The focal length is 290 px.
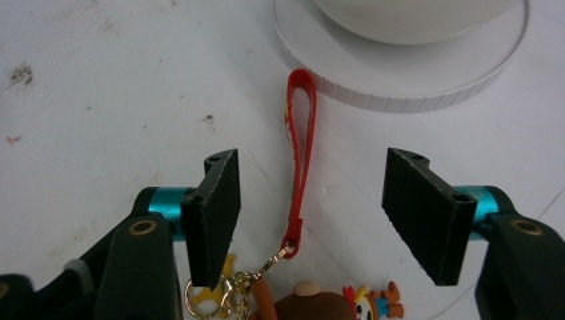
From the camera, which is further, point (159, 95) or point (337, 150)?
point (159, 95)

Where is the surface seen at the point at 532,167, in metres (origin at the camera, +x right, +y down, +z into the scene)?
(0.137, 0.004, 0.157)

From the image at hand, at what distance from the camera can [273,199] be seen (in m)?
0.163

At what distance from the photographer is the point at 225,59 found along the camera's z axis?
0.667 ft

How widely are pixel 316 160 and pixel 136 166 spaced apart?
11.1cm

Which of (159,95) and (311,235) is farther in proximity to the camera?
(159,95)

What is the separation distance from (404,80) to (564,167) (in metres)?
0.096

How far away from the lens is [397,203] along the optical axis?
9.5cm

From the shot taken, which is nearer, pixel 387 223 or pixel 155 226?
pixel 155 226

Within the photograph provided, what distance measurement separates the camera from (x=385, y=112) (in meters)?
0.176

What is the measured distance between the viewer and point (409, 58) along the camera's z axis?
17.3cm

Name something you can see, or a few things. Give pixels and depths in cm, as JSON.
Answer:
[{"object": "red strap", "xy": [297, 160], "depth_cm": 15.8}, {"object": "small brown figure charm", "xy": [313, 302], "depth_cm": 12.1}]

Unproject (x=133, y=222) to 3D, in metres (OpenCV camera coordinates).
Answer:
(-0.034, 0.015, 0.067)

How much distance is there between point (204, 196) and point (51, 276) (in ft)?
0.489

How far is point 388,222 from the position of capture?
0.153 meters

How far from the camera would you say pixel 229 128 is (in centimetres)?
18.2

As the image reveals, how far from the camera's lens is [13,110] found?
20.6cm

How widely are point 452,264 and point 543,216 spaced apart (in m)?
0.117
